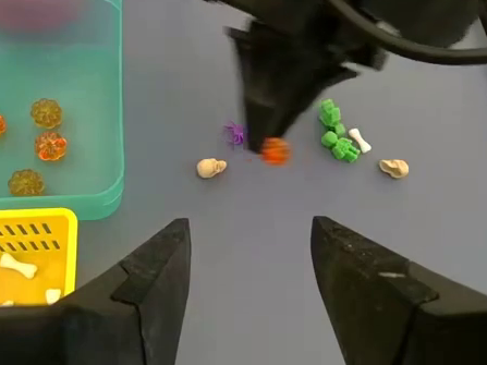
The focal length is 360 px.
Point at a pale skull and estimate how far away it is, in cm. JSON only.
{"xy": [211, 167], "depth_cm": 28.2}
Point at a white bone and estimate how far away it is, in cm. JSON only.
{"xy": [361, 141], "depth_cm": 32.3}
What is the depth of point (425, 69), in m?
0.38
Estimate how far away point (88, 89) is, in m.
0.31
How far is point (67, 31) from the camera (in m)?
0.33
